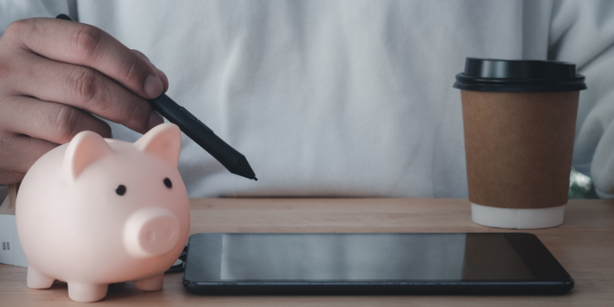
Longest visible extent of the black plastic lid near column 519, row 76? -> 8.3 cm.
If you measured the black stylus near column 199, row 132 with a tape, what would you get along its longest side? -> It measures roughly 15.5 cm.
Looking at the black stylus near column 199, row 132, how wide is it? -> Probably around 1.1 cm.
